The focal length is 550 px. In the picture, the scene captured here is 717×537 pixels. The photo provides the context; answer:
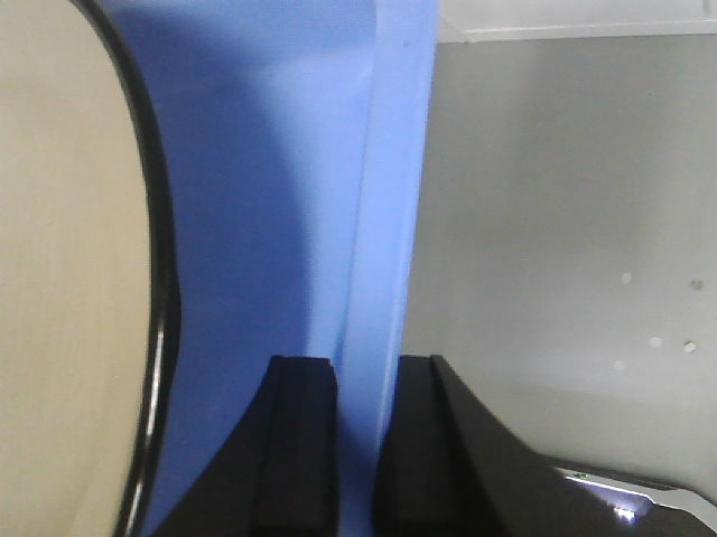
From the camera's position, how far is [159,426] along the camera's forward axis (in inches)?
3.48

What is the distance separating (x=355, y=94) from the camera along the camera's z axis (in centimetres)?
18.4

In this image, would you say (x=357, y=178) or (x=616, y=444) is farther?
(x=616, y=444)

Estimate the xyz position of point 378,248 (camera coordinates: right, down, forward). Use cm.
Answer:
(0.4, 0.0, 10.5)

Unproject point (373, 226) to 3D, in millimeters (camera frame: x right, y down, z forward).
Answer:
(3, -5, 106)

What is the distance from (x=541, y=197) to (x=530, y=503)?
1.00m

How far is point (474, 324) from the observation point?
3.542 feet

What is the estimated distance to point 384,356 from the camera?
10.0 centimetres

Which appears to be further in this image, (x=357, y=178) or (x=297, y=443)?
(x=357, y=178)

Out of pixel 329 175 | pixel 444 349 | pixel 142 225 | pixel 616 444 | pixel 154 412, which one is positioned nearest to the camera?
pixel 154 412

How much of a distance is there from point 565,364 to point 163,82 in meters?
1.02

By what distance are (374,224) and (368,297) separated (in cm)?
1.4

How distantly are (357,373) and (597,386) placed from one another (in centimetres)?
104.0

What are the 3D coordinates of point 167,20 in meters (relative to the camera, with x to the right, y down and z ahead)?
(-0.076, -0.092, 0.225)

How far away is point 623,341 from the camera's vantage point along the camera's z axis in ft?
3.32

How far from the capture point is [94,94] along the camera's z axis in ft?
0.63

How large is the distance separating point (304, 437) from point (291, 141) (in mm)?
159

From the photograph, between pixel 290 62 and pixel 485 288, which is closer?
pixel 290 62

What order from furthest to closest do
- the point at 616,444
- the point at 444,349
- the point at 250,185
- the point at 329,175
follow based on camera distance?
1. the point at 444,349
2. the point at 616,444
3. the point at 250,185
4. the point at 329,175

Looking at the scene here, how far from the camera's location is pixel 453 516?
72 millimetres

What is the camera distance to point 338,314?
0.16 m

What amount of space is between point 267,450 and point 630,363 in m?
1.06

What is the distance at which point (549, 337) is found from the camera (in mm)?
1102
